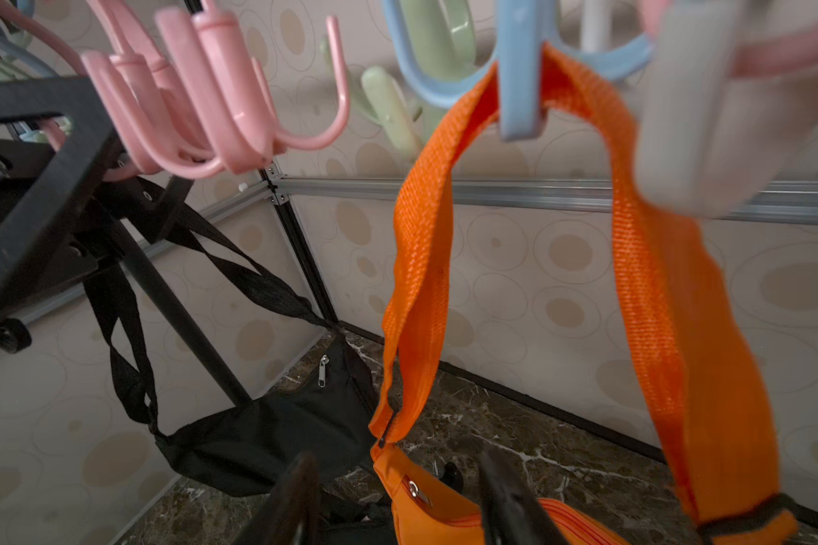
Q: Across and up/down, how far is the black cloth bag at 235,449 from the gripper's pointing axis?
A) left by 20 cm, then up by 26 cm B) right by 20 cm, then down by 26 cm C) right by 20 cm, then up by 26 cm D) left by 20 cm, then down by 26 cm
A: D
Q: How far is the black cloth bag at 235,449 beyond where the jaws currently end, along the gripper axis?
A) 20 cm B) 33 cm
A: A
